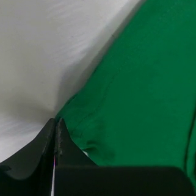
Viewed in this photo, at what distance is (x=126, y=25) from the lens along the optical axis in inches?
5.05

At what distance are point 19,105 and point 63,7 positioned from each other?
60 mm

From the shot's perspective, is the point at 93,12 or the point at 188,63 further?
the point at 188,63

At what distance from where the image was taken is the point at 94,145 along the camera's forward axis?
16.6 cm

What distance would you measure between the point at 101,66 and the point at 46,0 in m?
0.05

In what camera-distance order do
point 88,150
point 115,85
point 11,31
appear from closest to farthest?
point 11,31 → point 115,85 → point 88,150

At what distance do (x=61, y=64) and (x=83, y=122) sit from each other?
42mm

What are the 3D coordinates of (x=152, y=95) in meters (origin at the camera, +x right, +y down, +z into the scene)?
(0.034, -0.002, 0.158)

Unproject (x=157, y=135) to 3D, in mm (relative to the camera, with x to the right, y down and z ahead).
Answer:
(43, 27, 181)

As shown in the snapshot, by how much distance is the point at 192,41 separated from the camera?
144 mm

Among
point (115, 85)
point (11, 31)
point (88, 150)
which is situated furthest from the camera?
point (88, 150)

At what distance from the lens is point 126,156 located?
0.604ft

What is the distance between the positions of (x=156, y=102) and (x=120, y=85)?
31mm

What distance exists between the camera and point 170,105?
0.549 ft

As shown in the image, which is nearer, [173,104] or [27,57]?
[27,57]

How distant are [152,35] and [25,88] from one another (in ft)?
0.25

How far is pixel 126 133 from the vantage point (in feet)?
0.56

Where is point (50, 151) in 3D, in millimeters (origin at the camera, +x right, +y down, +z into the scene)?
(-19, 21, 93)

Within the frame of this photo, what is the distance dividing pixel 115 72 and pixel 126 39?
0.79 inches

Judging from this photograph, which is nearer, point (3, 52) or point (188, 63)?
point (3, 52)

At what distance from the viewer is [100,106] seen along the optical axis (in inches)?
5.91

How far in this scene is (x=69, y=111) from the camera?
14.6 cm

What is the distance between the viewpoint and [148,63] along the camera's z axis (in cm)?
14.4
